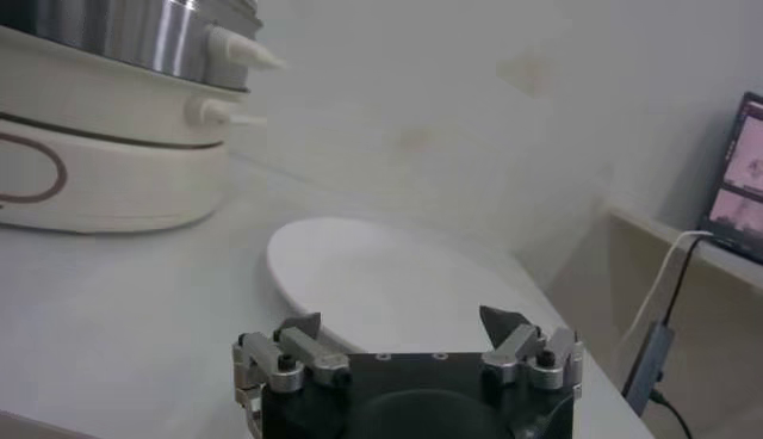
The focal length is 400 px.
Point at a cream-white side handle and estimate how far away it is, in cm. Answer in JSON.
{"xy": [236, 49], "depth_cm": 33.5}
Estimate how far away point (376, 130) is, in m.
0.716
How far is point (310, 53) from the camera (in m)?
0.686
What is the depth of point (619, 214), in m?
0.727
